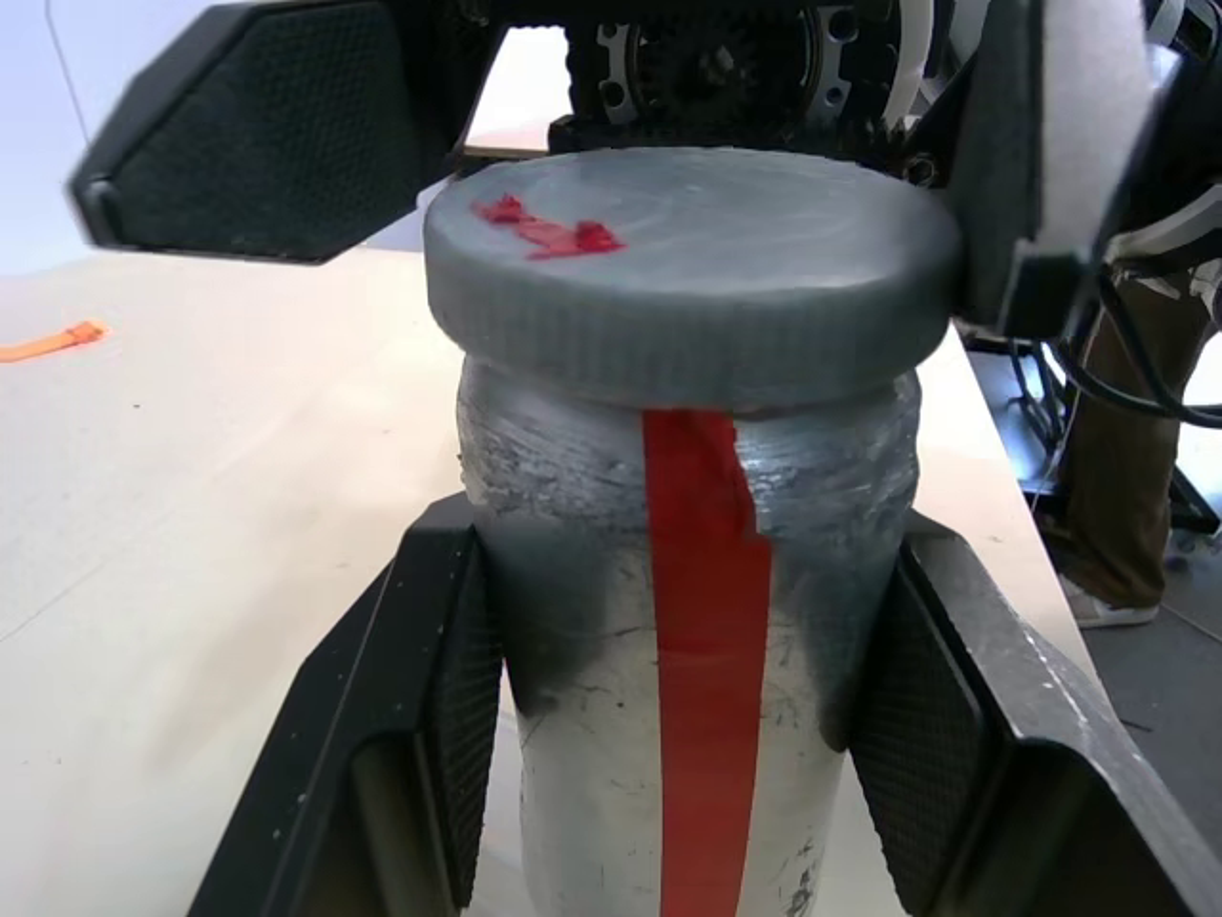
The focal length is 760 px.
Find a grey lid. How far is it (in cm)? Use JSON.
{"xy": [753, 319], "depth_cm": 5.5}
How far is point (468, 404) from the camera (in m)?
0.069
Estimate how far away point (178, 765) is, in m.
0.236
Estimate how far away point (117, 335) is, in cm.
54.6
